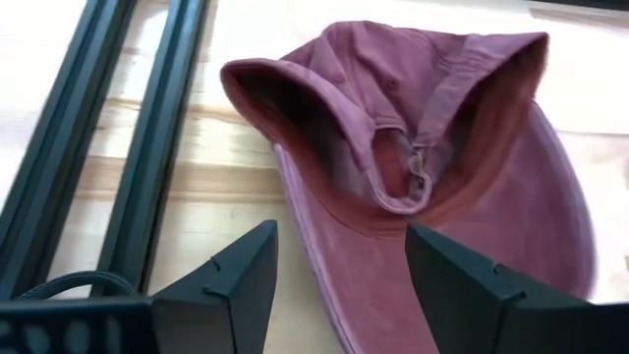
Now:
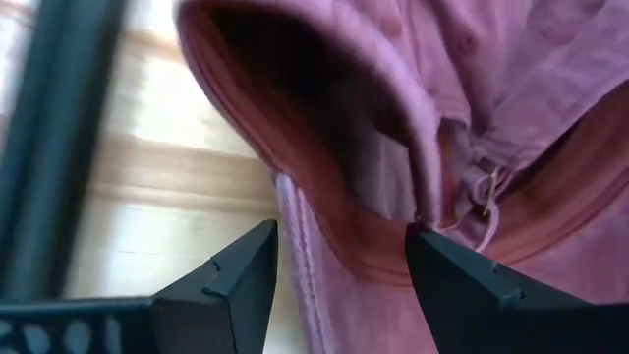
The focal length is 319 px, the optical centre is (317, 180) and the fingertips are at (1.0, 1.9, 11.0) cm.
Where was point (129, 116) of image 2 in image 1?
[190, 152]
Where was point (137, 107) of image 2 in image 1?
[194, 146]
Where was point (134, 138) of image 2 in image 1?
[193, 163]
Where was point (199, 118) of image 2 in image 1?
[232, 148]
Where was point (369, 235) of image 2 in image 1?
[347, 207]
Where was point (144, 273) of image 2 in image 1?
[200, 245]
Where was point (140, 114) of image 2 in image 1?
[196, 150]
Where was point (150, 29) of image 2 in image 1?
[202, 103]
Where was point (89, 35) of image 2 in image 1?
[169, 109]
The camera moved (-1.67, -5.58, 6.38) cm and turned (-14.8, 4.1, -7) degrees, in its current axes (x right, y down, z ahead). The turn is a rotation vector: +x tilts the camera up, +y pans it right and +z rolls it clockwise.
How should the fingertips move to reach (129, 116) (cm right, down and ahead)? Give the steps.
Same point in image 1: (190, 152)
Lens distortion: small
Without the rotation = (190, 152) rotated by (14.8, -4.1, 7) degrees = (163, 44)
Shift in y = 44 - 116 = -72 px
Pixels from centre = 44 - 180 = -136 px
Depth = (focal length · move down - pixels from centre · move ahead) / shift = (319 · (-5.58) - (-136) · 6.38) / (-72) = (-1780.02 - (-867.68)) / (-72) = -912.34 / (-72) = 12.7 cm
Right of the camera = (x - centre x) · depth / focal length = (129 - 317) · 12.7 / 319 = -7.5 cm
Down from the camera = (y - centre y) · depth / focal length = (116 - 180) · 12.7 / 319 = -2.5 cm
Offset = (right, down, depth) - fingertips = (-7.5, -2.5, 12.7) - (1.0, 1.9, 11.0) = (-8.5, -4.4, 1.7) cm
Between the fingers? no
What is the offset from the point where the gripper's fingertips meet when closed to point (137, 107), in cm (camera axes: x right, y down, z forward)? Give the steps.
Same point in image 1: (194, 146)
Lens distortion: small
Without the rotation = (194, 146) rotated by (14.8, -4.1, 7) degrees = (168, 37)
Shift in y = 37 - 107 = -70 px
Pixels from centre = 37 - 180 = -143 px
Depth = (focal length · move down - pixels from centre · move ahead) / shift = (319 · (-5.58) - (-143) · 6.38) / (-70) = (-1780.02 - (-912.34)) / (-70) = -867.68 / (-70) = 12.4 cm
Right of the camera = (x - centre x) · depth / focal length = (137 - 317) · 12.4 / 319 = -7.0 cm
Down from the camera = (y - centre y) · depth / focal length = (107 - 180) · 12.4 / 319 = -2.8 cm
Offset = (right, down, depth) - fingertips = (-7.0, -2.8, 12.4) - (1.0, 1.9, 11.0) = (-8.0, -4.7, 1.4) cm
Between the fingers? no
